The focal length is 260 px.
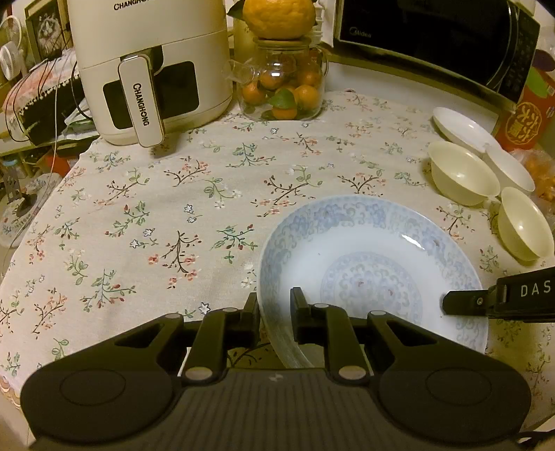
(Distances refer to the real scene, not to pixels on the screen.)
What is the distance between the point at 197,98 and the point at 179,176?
12.7cm

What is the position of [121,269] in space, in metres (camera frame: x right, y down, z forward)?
(-0.145, 0.039, 0.207)

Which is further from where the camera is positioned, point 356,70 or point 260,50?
point 356,70

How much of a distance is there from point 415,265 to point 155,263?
22.8 cm

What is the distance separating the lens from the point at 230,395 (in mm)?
49

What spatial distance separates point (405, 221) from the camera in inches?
8.17

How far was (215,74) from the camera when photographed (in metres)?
0.32

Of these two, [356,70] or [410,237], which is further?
[356,70]

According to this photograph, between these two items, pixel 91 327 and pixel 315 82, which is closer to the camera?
pixel 91 327

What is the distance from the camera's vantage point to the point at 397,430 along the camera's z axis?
0.04 meters

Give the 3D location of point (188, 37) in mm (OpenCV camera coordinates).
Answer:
(-112, -240, 253)

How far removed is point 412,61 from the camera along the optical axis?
42.2 centimetres

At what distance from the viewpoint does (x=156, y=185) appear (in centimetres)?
27.6

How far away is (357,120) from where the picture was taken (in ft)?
1.32

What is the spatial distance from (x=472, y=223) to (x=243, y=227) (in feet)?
0.92

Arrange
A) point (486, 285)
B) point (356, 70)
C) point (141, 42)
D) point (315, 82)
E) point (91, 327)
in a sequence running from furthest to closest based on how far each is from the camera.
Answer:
1. point (356, 70)
2. point (315, 82)
3. point (141, 42)
4. point (486, 285)
5. point (91, 327)

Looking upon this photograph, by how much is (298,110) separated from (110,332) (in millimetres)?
368

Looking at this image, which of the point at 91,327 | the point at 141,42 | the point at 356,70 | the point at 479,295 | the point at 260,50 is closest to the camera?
the point at 479,295

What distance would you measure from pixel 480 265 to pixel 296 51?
0.36 meters

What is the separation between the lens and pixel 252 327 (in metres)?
0.10

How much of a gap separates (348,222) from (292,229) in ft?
0.17

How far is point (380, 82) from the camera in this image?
18.37 inches

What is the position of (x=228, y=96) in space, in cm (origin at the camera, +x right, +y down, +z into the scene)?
(-7.7, -20.5, 37.1)
